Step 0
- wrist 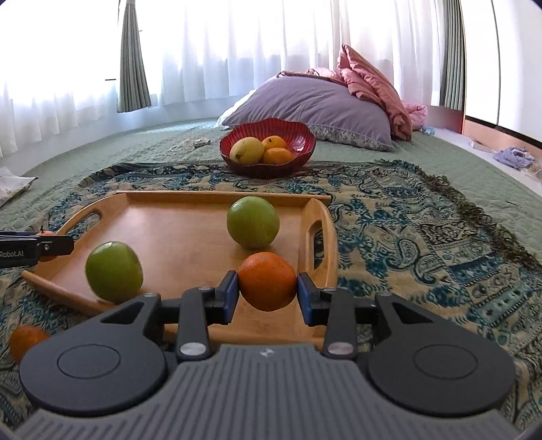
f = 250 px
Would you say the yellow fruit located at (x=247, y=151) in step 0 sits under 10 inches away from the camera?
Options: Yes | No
No
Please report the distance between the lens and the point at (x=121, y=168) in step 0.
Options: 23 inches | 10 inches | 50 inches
23 inches
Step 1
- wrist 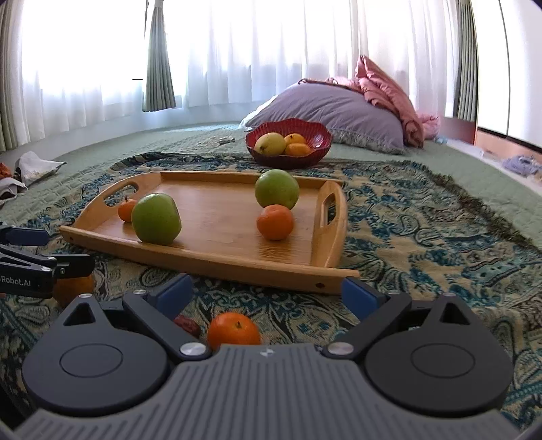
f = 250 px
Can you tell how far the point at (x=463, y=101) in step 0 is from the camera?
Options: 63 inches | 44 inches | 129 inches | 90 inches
44 inches
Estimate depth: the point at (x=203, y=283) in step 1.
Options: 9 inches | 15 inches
9 inches
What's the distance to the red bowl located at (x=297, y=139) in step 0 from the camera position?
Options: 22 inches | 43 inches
22 inches
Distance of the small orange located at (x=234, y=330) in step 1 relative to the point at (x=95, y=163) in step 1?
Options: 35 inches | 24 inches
35 inches
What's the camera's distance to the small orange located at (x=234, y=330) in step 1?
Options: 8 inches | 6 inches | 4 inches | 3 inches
6 inches
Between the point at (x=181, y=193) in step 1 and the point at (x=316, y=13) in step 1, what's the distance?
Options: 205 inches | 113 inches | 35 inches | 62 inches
62 inches
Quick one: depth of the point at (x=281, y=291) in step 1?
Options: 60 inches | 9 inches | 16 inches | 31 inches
9 inches
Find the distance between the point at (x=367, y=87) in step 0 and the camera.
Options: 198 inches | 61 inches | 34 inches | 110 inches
34 inches
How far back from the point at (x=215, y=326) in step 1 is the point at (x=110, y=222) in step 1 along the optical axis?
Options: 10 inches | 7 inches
7 inches
